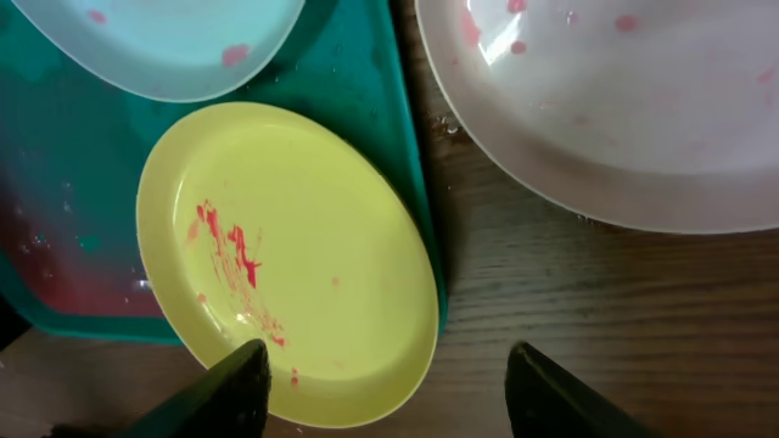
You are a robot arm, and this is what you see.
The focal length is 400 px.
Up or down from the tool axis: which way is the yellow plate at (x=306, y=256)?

down

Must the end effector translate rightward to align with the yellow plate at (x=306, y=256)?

no

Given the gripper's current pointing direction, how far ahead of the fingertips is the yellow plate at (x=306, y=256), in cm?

11.9

